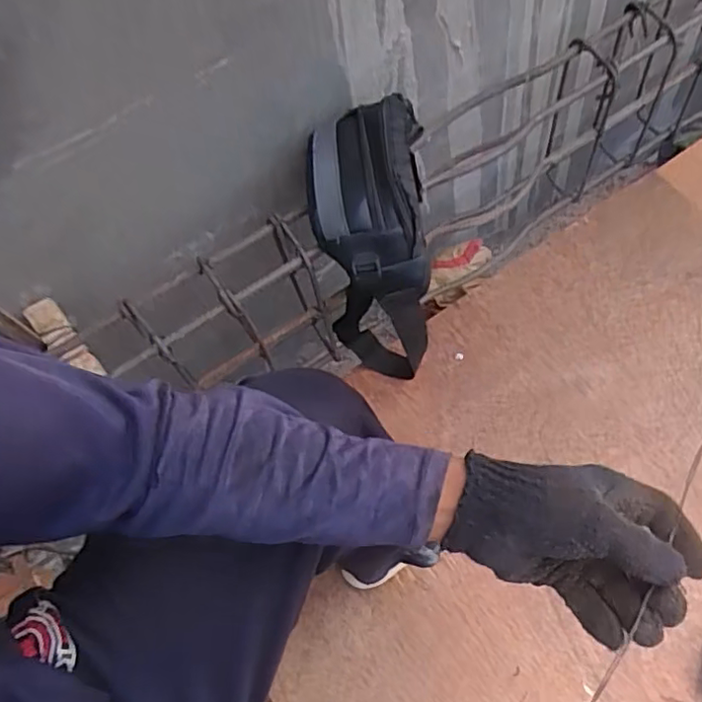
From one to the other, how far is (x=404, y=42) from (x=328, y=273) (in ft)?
1.137

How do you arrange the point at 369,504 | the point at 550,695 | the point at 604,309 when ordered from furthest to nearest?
the point at 604,309, the point at 550,695, the point at 369,504

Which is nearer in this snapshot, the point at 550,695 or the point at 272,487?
the point at 272,487

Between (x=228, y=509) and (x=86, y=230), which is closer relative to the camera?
(x=228, y=509)

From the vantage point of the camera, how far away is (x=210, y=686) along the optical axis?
0.416 metres

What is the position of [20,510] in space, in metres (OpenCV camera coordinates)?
(-0.169, 0.088, 0.333)

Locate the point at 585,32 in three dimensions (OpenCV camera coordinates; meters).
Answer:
(0.369, -0.474, 0.990)

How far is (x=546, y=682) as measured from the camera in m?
0.701

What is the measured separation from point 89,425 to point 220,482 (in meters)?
0.075

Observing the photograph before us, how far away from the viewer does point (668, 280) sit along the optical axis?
0.985 meters

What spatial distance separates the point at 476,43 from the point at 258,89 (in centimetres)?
36.7

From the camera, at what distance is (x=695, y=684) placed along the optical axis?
657 millimetres

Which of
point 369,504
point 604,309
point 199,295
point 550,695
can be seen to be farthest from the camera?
point 604,309

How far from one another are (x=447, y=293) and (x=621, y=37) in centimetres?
46.4

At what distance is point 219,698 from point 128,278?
1.847ft

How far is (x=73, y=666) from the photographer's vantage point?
435 millimetres

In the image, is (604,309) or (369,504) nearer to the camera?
(369,504)

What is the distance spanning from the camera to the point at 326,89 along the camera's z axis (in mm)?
805

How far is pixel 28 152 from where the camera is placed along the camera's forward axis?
725 millimetres

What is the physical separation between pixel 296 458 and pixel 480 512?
115 mm

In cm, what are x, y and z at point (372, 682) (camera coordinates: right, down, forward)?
(2.8, 44.6, 74.5)

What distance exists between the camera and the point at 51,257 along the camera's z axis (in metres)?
0.791

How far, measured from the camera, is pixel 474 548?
0.345 m
